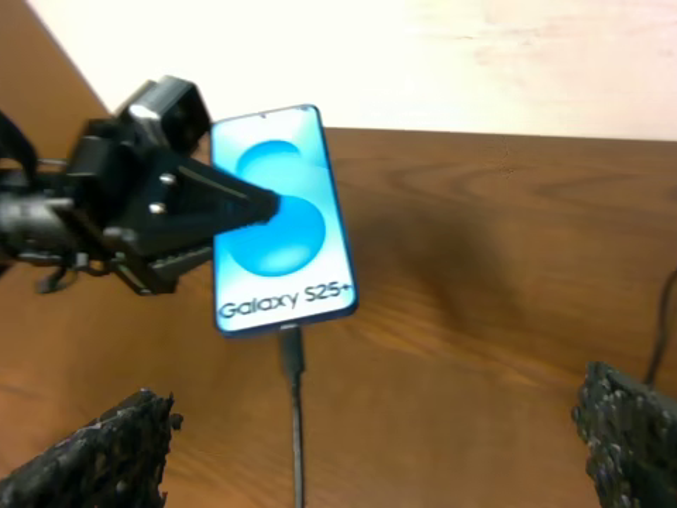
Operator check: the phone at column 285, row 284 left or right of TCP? Left
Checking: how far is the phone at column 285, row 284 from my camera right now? About 23.9 centimeters
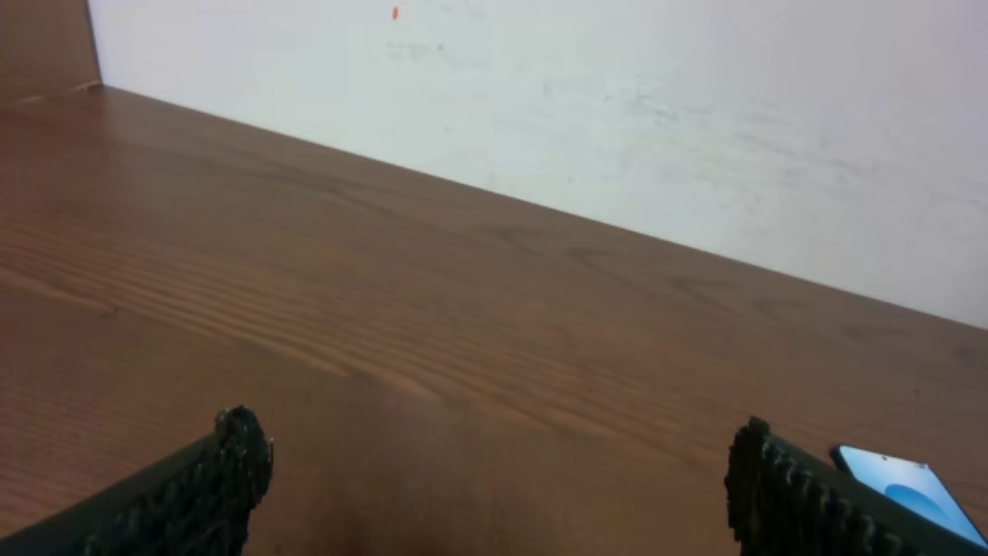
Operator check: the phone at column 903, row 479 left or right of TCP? Right
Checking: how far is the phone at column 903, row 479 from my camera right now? About 35.0 centimeters
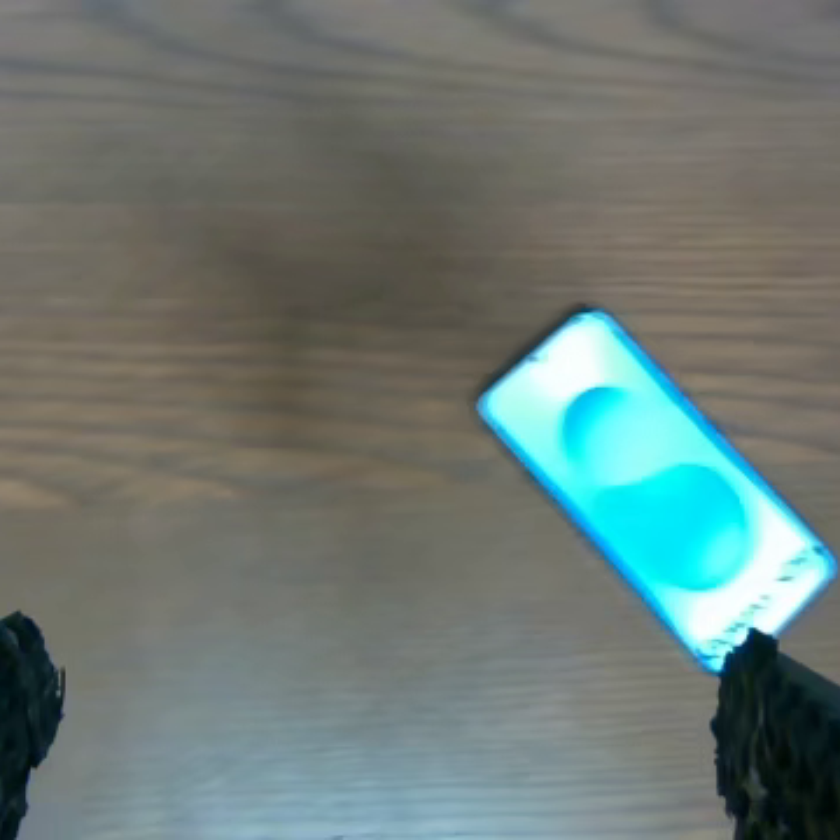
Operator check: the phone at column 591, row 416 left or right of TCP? Right
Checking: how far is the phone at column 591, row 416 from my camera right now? About 33.5 centimeters
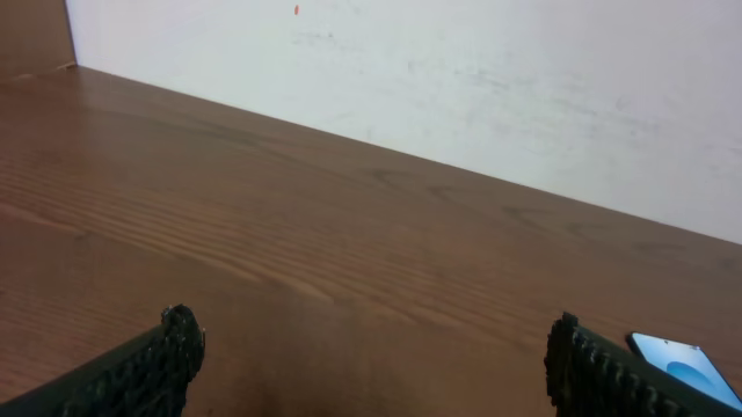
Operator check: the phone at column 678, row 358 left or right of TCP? Right
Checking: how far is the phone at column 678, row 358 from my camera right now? About 34.8 centimeters
